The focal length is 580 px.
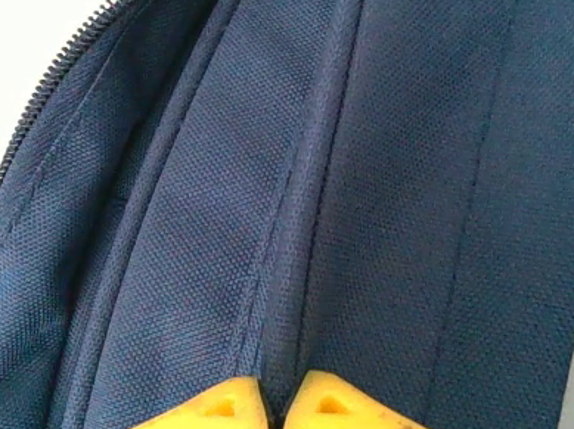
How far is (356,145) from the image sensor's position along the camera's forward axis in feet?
0.338

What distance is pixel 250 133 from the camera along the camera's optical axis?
0.372 feet

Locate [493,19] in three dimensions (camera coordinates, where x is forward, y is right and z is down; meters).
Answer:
(0.124, 0.044, -0.042)

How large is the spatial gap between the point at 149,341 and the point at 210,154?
0.037m

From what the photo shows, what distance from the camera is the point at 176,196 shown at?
0.113 meters

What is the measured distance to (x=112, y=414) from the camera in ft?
0.346

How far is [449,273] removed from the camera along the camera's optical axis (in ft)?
0.376

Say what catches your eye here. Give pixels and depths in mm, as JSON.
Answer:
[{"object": "student bag", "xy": [391, 127], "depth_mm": 109}]

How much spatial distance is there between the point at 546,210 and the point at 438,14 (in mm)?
45

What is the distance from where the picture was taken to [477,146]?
4.74 inches

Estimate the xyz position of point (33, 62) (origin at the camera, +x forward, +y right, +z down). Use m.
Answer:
(0.442, -0.198, -0.118)

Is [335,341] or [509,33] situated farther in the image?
[509,33]

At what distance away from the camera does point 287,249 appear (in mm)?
93

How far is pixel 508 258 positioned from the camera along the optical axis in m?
0.117

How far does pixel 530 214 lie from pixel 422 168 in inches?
0.99

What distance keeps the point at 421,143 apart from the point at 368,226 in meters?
0.021
